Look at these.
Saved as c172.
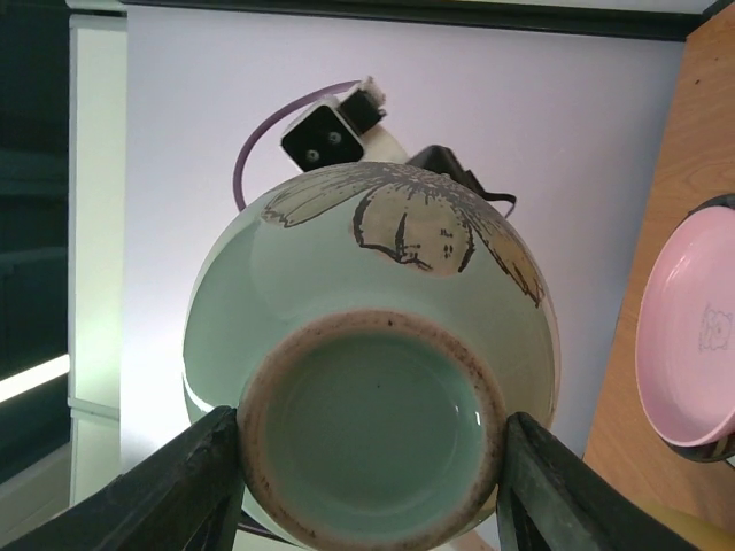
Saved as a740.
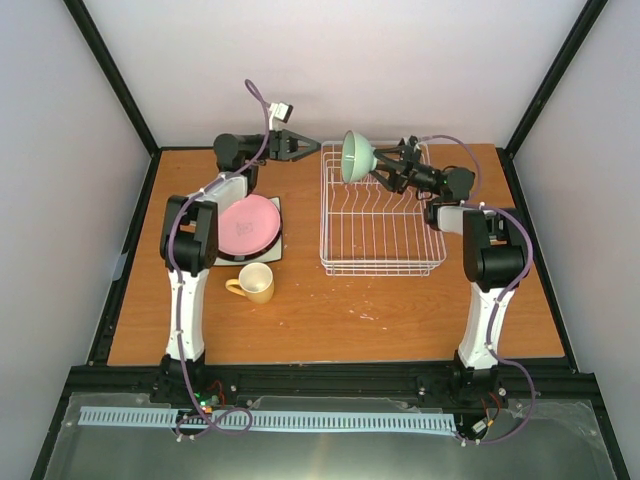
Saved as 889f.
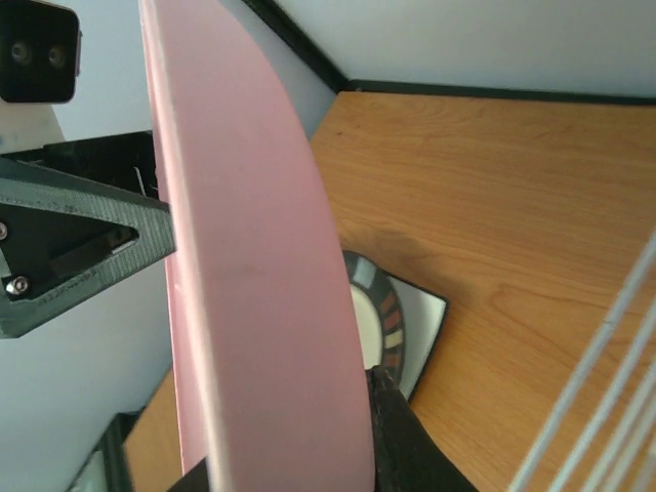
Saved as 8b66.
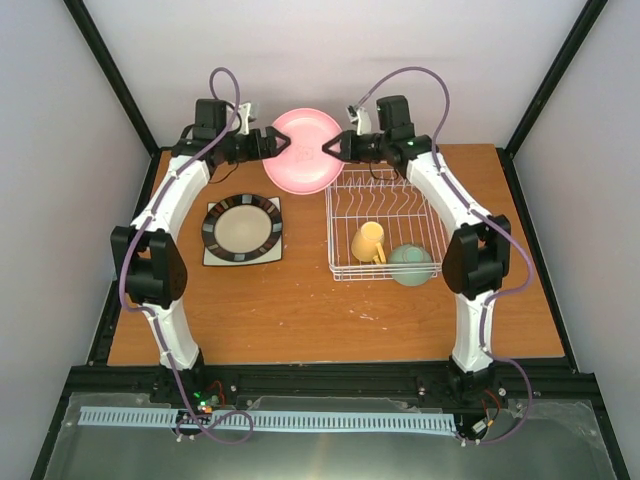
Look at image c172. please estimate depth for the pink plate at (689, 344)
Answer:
41 centimeters
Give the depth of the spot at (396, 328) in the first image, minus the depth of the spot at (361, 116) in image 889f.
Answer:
-53 centimeters
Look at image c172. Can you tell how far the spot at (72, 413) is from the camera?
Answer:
121 centimeters
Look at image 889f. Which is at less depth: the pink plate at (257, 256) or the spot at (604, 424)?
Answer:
the pink plate at (257, 256)
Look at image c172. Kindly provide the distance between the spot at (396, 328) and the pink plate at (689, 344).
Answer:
44 centimeters
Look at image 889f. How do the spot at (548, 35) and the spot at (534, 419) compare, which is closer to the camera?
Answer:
the spot at (534, 419)
